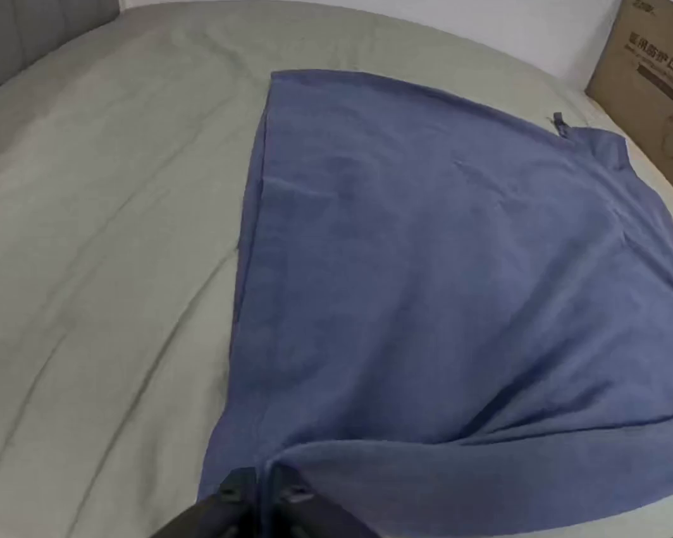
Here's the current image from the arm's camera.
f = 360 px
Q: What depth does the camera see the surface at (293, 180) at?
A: Approx. 25 cm
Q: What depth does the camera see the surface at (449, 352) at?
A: Approx. 18 cm
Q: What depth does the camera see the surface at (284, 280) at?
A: Approx. 19 cm
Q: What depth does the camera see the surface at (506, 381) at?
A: Approx. 18 cm
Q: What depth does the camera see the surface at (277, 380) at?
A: Approx. 15 cm
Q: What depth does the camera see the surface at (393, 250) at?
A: Approx. 22 cm
